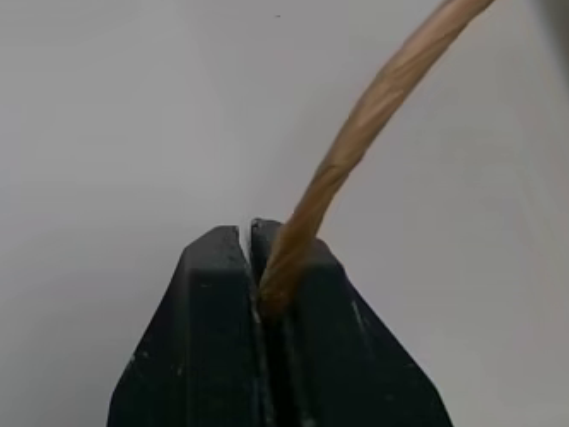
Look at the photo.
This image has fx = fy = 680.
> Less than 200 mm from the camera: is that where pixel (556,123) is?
Yep
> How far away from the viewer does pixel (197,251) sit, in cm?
7.9
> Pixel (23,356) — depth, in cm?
9.1
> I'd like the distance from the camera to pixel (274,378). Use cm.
6.9
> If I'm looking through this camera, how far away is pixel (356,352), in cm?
6.9
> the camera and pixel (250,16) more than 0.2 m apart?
Nope
